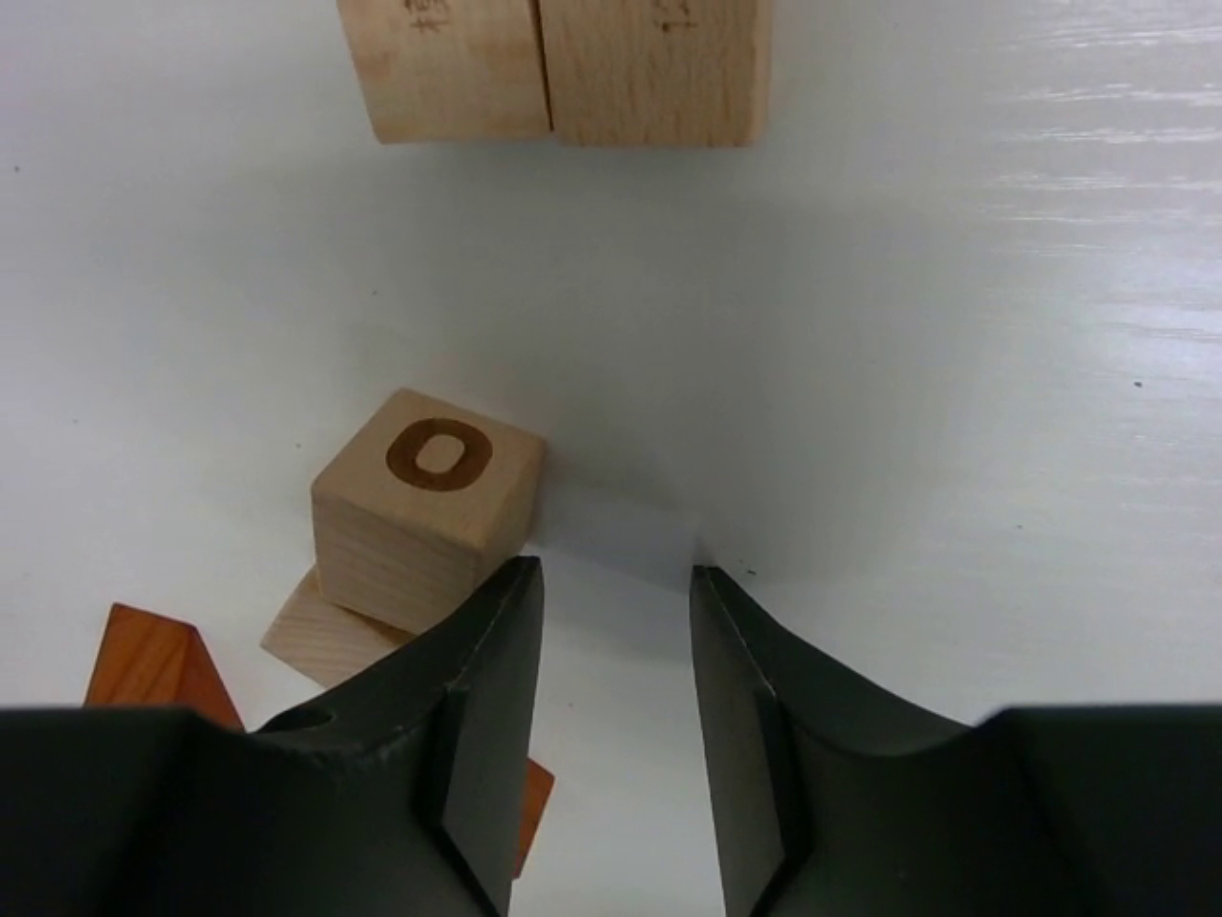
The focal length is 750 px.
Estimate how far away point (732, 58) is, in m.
0.080
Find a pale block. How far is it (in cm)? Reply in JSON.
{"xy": [642, 71], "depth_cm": 8.3}
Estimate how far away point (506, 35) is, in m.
0.085
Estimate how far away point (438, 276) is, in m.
0.123
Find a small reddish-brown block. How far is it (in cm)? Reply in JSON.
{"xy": [155, 660], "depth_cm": 21.9}
